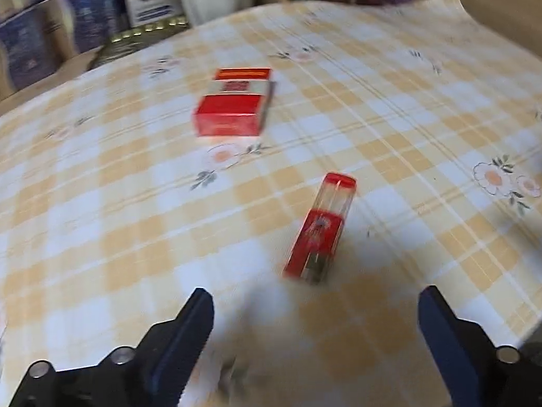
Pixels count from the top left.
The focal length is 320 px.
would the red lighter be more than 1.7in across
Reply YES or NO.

NO.

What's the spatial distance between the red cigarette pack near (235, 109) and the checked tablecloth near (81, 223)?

6.1in.

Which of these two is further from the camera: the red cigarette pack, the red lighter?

The red cigarette pack.

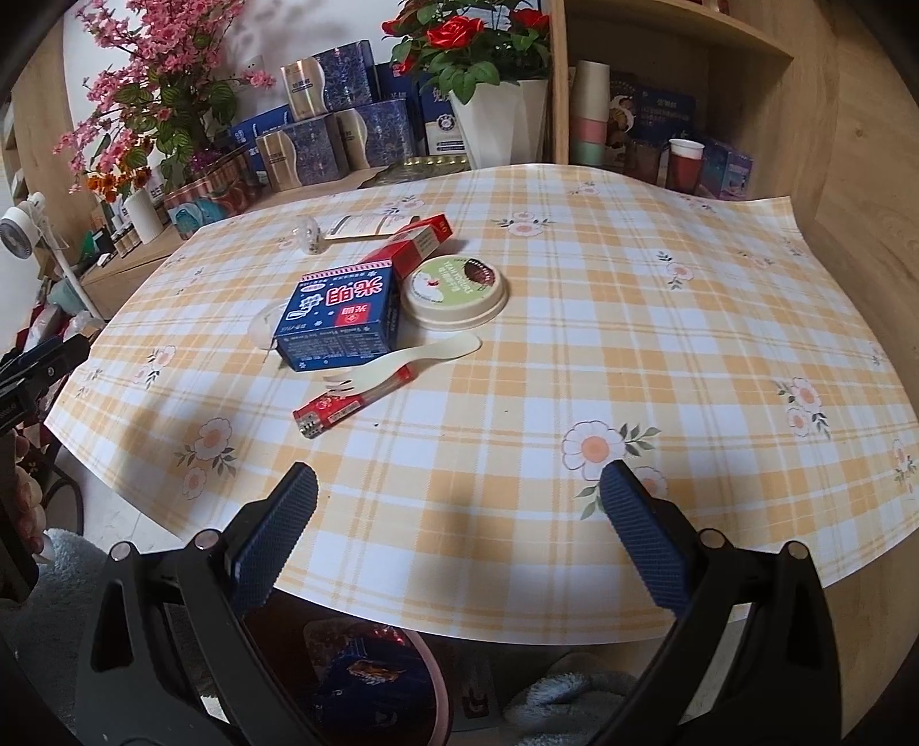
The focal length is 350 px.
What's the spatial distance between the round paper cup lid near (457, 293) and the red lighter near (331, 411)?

5.0in.

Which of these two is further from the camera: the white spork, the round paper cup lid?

The round paper cup lid.

